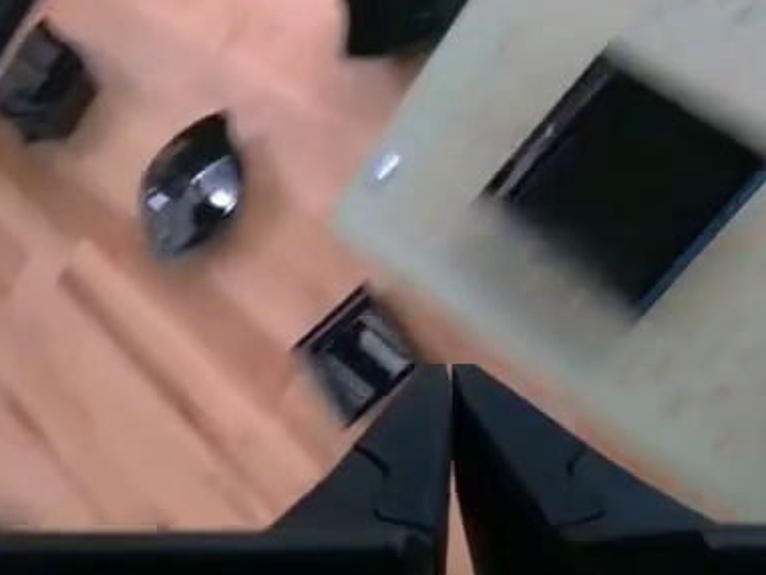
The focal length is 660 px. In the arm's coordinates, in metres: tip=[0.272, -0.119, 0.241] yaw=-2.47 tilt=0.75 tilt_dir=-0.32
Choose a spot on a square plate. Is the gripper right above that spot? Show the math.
Square plate: at (636, 175)
Spot straight below the gripper: (581, 412)
Error right in the image ≈ 0.023 m
Error up in the image ≈ 0.066 m
Image right, in the arm's axes = (cos(yaw), sin(yaw)) = (cos(-2.47), sin(-2.47)) = (-0.783, -0.622)
Image up, in the arm's axes = (-sin(yaw), cos(yaw)) = (0.622, -0.783)
Move = error right × image right + error up × image up = 0.023 × (-0.783, -0.622) + 0.066 × (0.622, -0.783) = (0.023, -0.066) m
Goal = tip + move = (0.272, -0.119) + (0.023, -0.066) = (0.295, -0.185) m
Distance to move = √(0.023² + (-0.066)²) = 0.070 m
Lined up (within 0.02 m)? 0.070 ≥ 0.02, so no
